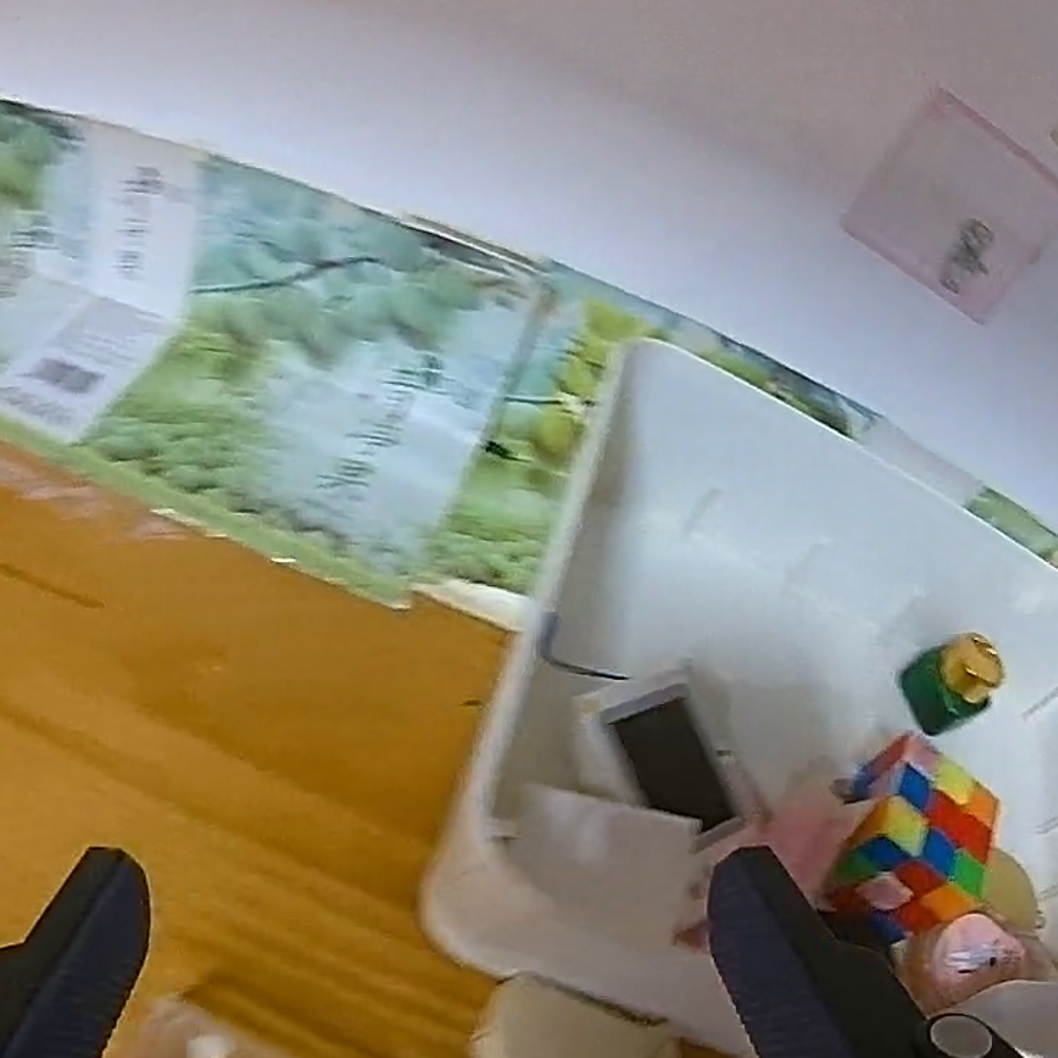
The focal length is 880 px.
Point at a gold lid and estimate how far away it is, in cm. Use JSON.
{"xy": [949, 676], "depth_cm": 36.2}
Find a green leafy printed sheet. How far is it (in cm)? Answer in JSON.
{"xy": [258, 355], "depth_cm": 40.3}
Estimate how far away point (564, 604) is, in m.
0.364
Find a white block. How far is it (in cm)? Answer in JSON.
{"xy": [575, 1054], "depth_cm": 23.9}
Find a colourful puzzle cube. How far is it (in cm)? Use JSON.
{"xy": [922, 838], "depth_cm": 27.6}
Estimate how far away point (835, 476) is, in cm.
35.5
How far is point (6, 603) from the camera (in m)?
0.302
